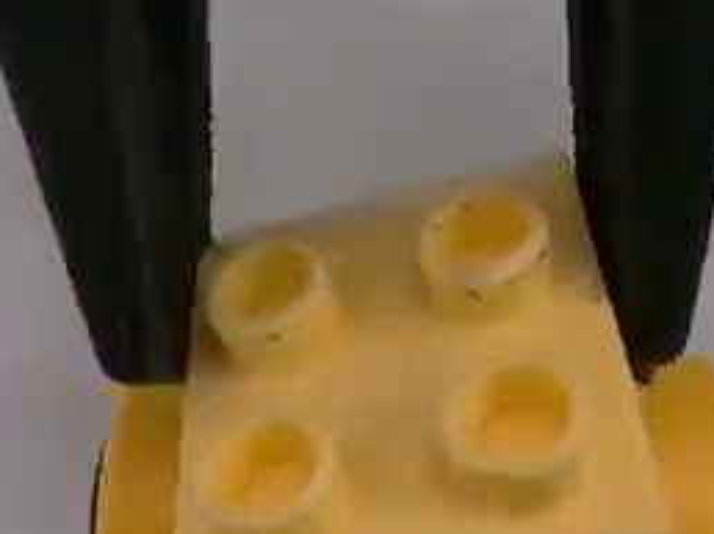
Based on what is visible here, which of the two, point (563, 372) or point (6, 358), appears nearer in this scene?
point (563, 372)

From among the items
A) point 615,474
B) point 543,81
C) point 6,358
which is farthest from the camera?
point 543,81

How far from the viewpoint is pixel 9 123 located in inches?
6.95

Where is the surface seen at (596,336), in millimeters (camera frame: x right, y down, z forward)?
(17, 5, 75)

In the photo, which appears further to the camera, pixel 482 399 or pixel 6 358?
pixel 6 358

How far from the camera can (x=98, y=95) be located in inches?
2.78

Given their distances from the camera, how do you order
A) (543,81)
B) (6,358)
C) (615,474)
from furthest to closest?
(543,81) > (6,358) > (615,474)

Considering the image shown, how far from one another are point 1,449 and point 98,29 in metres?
0.078

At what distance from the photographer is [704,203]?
0.240ft

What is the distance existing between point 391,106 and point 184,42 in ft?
0.287

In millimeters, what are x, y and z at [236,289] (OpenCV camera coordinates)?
(-9, 2, 82)

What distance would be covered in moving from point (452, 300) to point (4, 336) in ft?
0.283

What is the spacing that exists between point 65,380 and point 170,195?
6.5 centimetres

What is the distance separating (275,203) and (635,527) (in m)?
0.104

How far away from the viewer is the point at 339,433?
7.3 centimetres

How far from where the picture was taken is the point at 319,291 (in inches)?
3.07

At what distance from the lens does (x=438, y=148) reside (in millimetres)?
170

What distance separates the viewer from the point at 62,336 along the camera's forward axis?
0.476 ft

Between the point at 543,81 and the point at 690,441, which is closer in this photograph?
the point at 690,441

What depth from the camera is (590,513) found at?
0.066 m

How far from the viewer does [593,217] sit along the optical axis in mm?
80

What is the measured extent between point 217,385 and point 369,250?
0.051 feet

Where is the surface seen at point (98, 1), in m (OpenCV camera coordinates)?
(-0.015, -0.016, 0.069)
